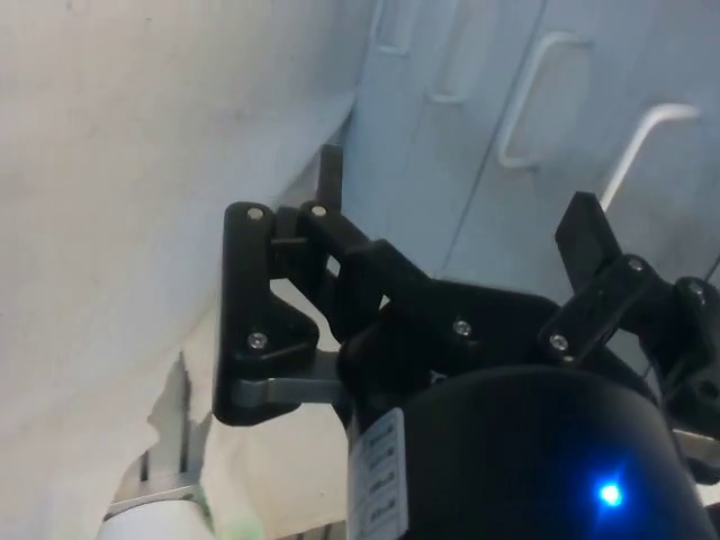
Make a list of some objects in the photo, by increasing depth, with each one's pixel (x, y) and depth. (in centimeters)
- white cylindrical object: [657, 115], 25.5 cm
- white cylindrical object: [552, 39], 30.4 cm

